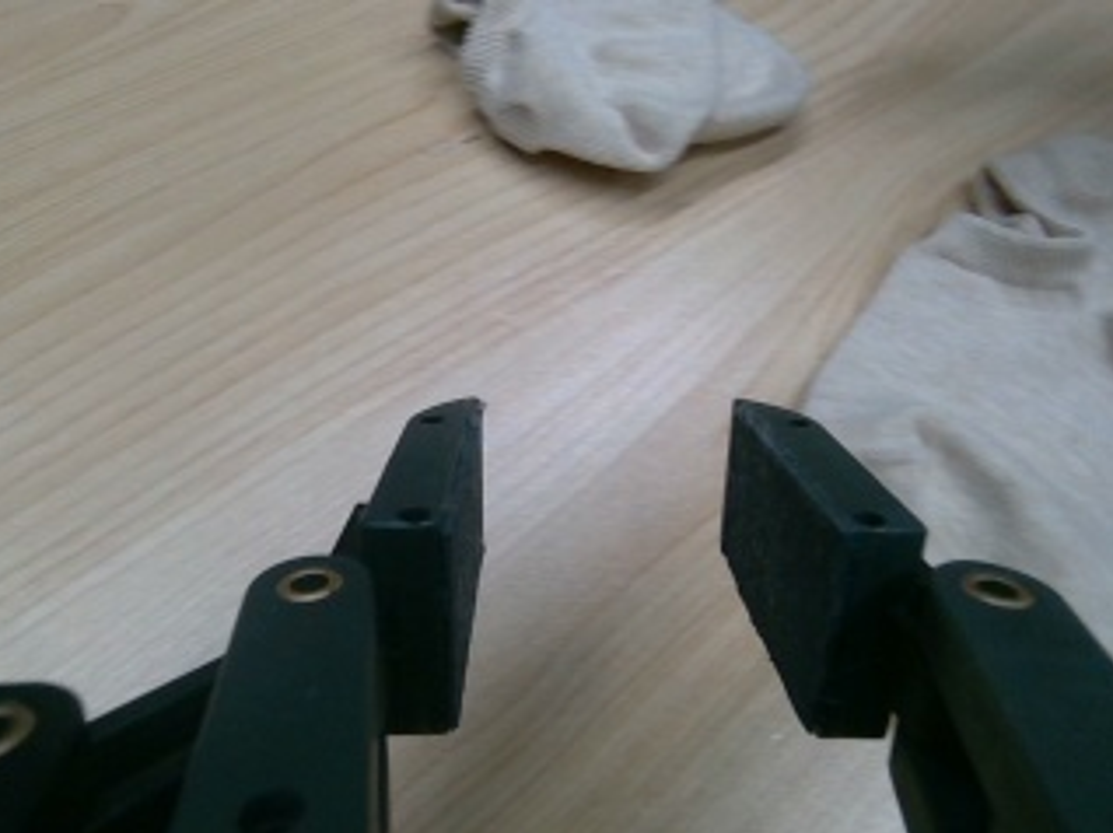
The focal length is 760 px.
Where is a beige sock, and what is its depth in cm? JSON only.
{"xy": [621, 78], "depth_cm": 19.7}
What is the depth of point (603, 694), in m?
0.13
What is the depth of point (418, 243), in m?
0.18
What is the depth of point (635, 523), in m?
0.15
